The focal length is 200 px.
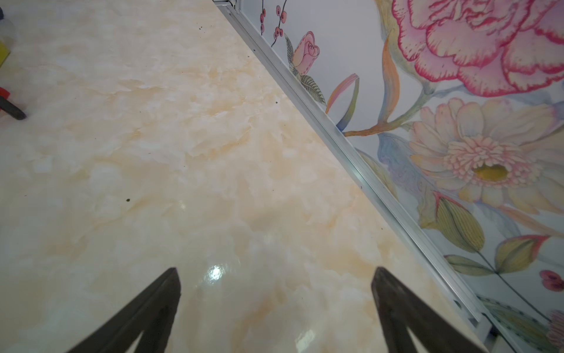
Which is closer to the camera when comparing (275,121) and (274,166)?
(274,166)

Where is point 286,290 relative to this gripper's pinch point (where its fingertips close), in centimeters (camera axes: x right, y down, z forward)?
(0.9, 4.4, 7.0)

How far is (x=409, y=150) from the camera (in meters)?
0.25

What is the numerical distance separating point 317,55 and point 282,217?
0.841 feet

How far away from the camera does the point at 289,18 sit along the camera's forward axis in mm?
342

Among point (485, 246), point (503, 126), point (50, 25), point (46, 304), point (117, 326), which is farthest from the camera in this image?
point (50, 25)

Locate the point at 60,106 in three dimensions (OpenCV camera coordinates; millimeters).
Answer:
(-223, -60, 204)

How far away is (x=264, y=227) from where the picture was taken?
0.19m

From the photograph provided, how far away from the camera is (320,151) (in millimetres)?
245

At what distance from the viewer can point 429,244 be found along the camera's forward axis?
26.2 cm

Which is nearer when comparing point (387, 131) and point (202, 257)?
point (202, 257)

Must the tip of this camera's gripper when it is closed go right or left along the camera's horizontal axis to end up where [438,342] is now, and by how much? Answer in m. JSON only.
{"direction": "right", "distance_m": 0.049}

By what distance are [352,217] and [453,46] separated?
0.18 metres

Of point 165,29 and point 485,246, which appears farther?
point 165,29

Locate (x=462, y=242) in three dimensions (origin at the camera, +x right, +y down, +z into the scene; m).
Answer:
(0.227, 0.083, 0.238)

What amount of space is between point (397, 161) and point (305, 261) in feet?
0.62

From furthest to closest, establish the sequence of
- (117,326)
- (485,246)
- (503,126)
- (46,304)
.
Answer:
(485,246), (503,126), (46,304), (117,326)

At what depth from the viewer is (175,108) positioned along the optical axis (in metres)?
0.23

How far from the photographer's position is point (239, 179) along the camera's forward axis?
20.6 centimetres

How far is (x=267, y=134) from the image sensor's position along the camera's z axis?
0.792 ft

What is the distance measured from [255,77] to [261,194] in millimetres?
172

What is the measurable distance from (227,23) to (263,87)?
15.5 cm

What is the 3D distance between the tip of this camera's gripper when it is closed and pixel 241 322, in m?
0.08

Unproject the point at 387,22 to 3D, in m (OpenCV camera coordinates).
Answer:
(0.128, -0.156, 0.225)

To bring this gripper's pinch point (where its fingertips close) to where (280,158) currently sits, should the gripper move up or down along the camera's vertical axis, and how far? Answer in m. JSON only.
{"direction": "up", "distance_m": 0.062}

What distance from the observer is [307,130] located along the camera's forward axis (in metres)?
0.26

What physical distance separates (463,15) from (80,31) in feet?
1.44
